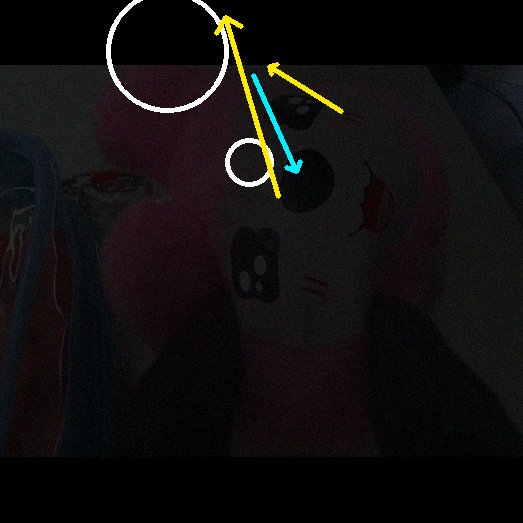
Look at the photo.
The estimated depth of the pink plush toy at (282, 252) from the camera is 8.6 cm.
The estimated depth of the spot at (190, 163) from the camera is 10.5 cm.
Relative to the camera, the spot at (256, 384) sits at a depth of 8.5 cm.
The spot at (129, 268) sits 9.0 cm from the camera.
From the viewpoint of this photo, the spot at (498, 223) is 16.9 cm away.
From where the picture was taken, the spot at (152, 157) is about 11.3 cm away.
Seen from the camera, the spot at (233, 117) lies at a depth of 10.4 cm.
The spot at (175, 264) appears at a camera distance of 9.1 cm.
